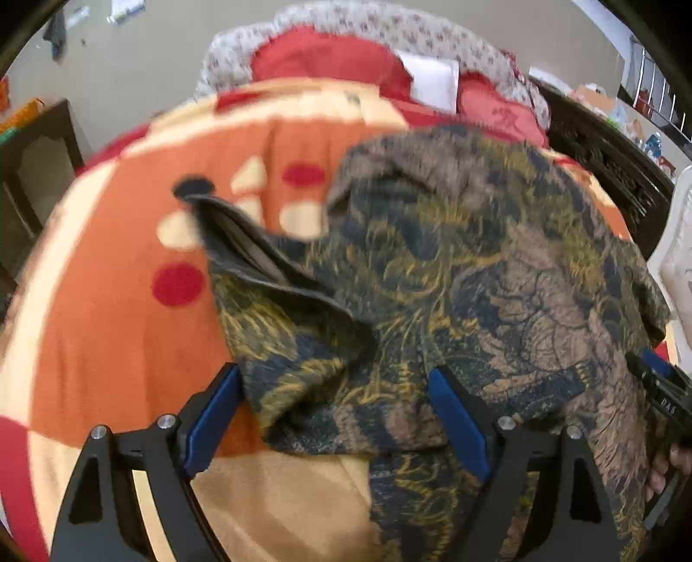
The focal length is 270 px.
**Checking: how far is the point at (x=501, y=365) from my camera right now?**
4.2 in

**Do you think the point at (x=396, y=209) or the point at (x=194, y=413) is closer to the camera?**
The point at (x=194, y=413)

**What is the true 3D distance from the point at (x=306, y=502) to the point at (x=501, y=365)?**
4.2 in

**From where the camera sits, does the point at (x=414, y=255) lie nearer than the point at (x=167, y=101)? (Y/N)**
Y

